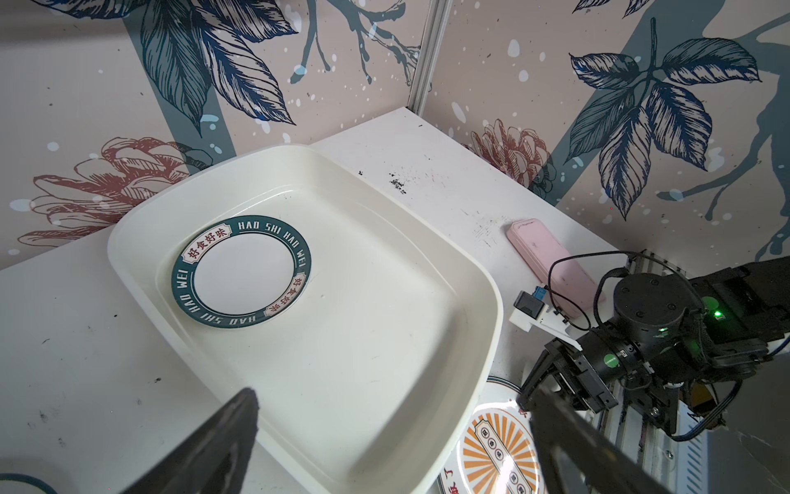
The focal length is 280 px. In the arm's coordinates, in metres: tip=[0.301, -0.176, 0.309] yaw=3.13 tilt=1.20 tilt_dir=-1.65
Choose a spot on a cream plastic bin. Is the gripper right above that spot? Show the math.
Cream plastic bin: at (363, 369)
Spot straight below the gripper: (345, 474)
Offset right in the image ≈ 0.014 m
Offset up in the image ≈ 0.105 m
Image right, in the arm's axes = (cos(yaw), sin(yaw)) = (cos(3.13), sin(3.13)) = (-1.000, 0.012)
Image up, in the arm's axes = (-sin(yaw), cos(yaw)) = (-0.012, -1.000)
Move = offset right * image right + offset up * image up = 0.014 * (-1.000, 0.012) + 0.105 * (-0.012, -1.000) = (-0.015, -0.105) m
Goal = tip + move = (0.301, -0.176) + (-0.015, -0.105) = (0.286, -0.281) m
Distance to move = sqrt((-0.015)^2 + (-0.105)^2) = 0.106 m
Lined up (within 0.02 m)? 0.106 >= 0.02, so no
